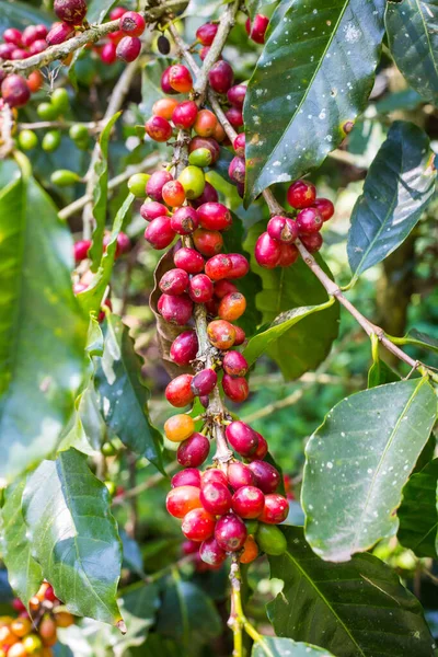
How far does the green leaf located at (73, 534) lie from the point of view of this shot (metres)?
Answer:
0.473 meters.
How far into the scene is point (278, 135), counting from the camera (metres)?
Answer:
0.466 meters.
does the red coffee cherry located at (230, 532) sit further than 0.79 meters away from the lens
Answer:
No.
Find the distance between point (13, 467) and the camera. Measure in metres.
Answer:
0.350 meters.
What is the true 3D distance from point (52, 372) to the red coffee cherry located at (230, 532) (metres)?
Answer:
0.110 meters.
